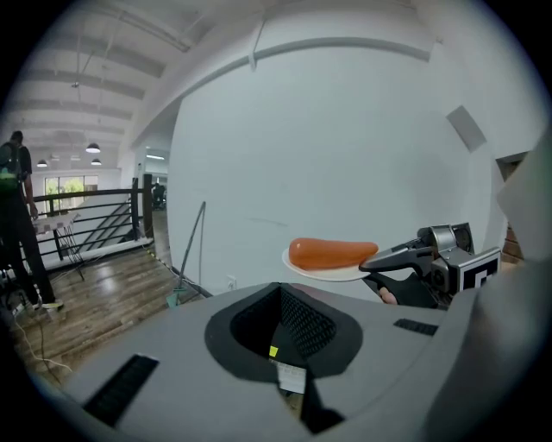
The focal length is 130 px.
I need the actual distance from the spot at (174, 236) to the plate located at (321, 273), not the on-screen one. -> 1.538 m
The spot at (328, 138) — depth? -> 0.544 m
